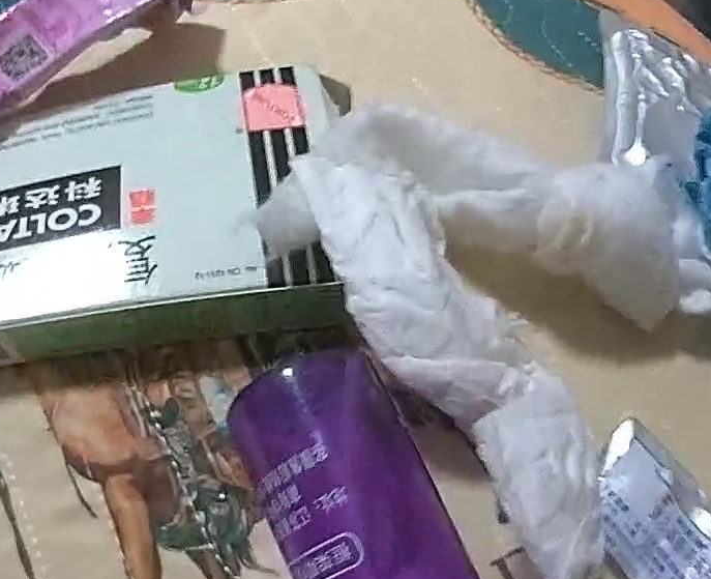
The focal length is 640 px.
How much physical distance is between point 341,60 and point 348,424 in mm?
134

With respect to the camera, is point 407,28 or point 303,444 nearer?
point 303,444

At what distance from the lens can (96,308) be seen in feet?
0.427

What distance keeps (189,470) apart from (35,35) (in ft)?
0.426

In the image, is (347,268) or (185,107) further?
(185,107)

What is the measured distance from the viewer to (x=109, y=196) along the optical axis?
14.4 cm

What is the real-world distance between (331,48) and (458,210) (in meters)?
0.091

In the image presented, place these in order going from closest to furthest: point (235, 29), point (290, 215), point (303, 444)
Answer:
1. point (303, 444)
2. point (290, 215)
3. point (235, 29)

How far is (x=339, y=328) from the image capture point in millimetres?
150

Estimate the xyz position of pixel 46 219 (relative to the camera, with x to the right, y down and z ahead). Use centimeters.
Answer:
(-7.3, -1.9, 14.0)

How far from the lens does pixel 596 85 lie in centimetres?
20.4

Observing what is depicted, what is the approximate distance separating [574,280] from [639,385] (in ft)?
0.104

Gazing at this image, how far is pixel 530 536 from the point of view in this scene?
0.090 meters

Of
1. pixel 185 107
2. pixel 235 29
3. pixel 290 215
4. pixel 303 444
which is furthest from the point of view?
pixel 235 29

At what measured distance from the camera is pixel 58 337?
0.133m

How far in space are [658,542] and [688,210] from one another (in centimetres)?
8.5

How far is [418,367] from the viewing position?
119 millimetres

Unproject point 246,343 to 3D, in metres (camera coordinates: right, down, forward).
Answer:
(-0.026, 0.013, 0.149)

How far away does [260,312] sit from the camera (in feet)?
0.462

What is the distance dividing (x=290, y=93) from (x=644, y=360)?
114 mm

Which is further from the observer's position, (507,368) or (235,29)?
(235,29)

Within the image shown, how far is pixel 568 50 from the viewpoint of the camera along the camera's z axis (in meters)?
0.212

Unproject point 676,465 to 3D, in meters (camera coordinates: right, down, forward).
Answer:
(0.077, 0.037, 0.134)
